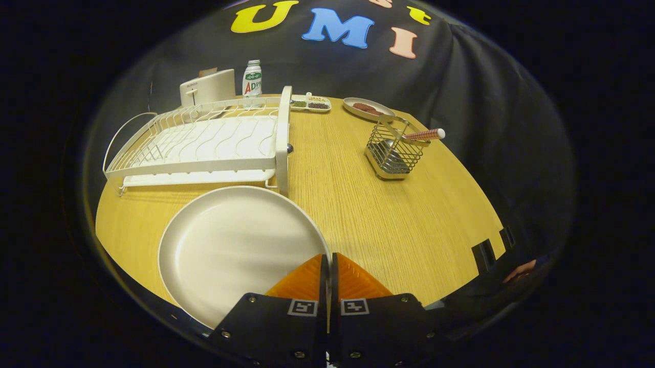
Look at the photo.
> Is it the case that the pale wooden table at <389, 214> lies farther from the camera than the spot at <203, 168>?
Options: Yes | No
Yes
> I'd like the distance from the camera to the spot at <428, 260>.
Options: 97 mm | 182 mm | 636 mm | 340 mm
182 mm
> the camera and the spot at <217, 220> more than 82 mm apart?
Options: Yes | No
Yes
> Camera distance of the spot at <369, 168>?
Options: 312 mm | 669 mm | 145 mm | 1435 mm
312 mm
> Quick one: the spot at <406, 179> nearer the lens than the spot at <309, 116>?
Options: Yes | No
Yes
